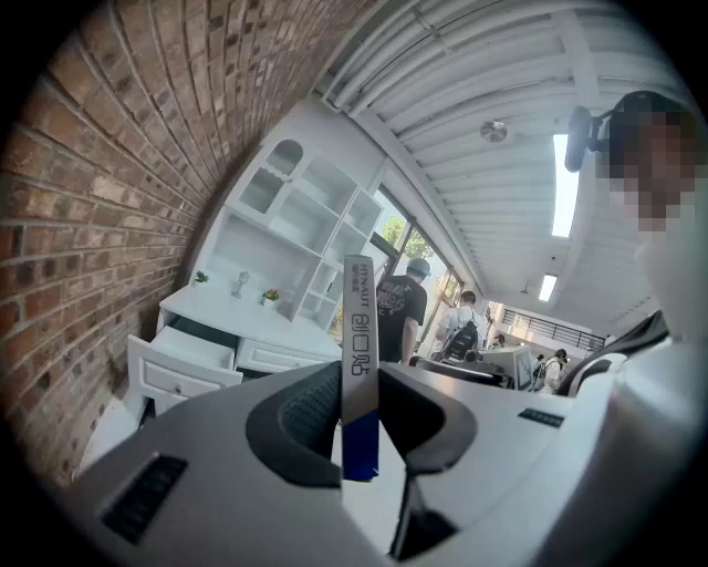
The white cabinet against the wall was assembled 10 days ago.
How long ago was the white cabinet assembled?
10 days ago
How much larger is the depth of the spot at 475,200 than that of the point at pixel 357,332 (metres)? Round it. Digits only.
1.8
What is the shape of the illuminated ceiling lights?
Long and rectangular
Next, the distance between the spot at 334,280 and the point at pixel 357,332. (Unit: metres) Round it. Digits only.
1.3
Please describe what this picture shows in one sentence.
A fisheye view shows a gripper holding a slim package with printed text in front of a white cabinet and a brick wall, with several people in the background of a bright room.
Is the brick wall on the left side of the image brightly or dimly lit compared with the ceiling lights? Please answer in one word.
Dimly
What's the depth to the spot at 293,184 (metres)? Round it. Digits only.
0.9
